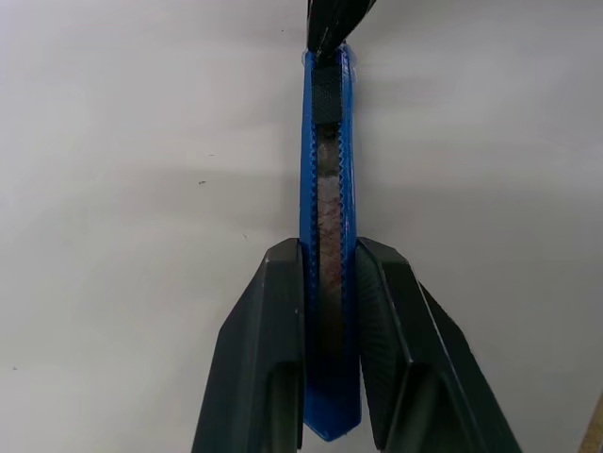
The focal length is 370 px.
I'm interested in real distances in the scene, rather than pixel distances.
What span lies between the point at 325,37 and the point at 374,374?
0.276 feet

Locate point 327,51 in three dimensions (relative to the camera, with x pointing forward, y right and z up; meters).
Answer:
(0.103, 0.007, 0.049)

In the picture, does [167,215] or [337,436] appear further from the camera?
[167,215]

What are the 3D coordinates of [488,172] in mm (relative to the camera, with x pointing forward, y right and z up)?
(107, 54, 16)

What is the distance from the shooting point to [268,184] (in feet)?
0.369

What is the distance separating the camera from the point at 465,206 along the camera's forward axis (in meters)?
0.106

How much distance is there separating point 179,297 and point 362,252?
56 mm

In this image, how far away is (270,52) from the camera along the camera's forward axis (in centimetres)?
11.9

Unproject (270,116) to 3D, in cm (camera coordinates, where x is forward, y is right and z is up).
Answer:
(11.6, -0.9, 3.5)

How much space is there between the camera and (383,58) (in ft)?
0.373

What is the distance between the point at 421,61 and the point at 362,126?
0.027 meters

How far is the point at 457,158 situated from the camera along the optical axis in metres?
0.108

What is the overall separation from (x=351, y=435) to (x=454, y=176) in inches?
3.00

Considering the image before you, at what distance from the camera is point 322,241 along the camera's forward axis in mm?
91

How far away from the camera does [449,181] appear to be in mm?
107

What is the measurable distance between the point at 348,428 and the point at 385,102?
0.090 m

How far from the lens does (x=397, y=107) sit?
112mm

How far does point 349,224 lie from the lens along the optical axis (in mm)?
91

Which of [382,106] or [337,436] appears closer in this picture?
[337,436]

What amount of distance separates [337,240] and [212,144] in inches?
2.10
